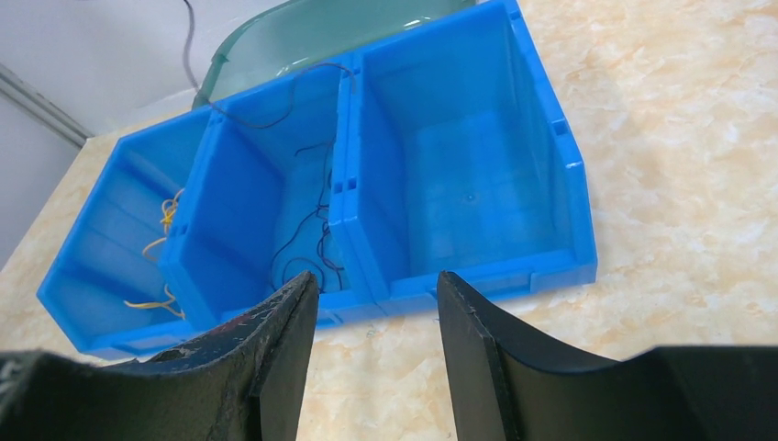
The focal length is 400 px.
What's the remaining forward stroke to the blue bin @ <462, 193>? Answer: around 18.8 centimeters
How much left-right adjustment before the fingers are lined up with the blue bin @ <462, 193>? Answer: right 7.5 centimeters
